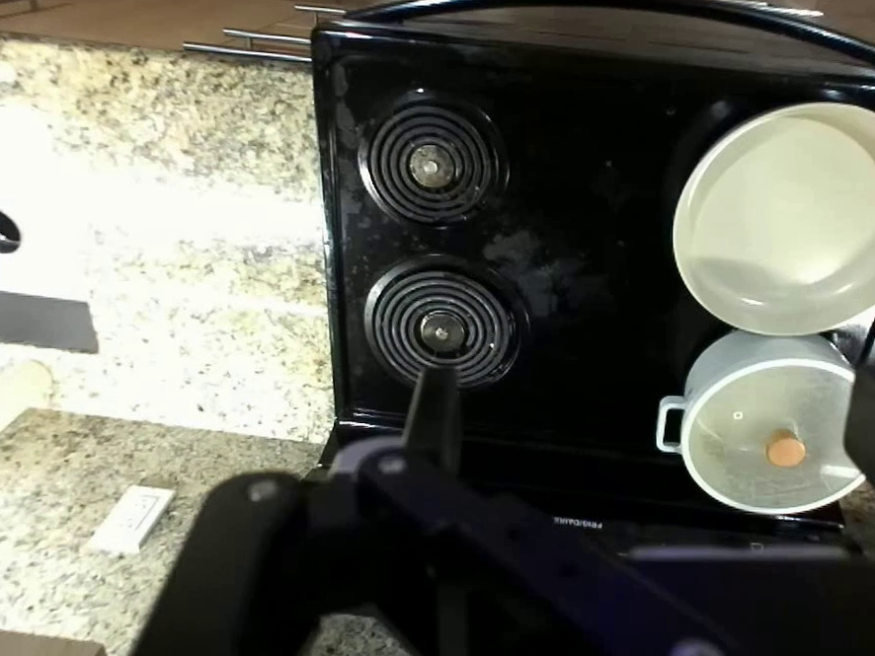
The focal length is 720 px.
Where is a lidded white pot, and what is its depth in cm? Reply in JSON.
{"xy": [756, 404], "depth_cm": 89.7}
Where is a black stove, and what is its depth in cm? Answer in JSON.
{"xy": [580, 168], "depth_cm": 87.2}
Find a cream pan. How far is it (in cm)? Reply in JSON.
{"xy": [802, 207], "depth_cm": 85.2}
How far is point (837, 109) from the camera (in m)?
0.776
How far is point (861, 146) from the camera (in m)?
0.809
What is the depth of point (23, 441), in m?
1.127
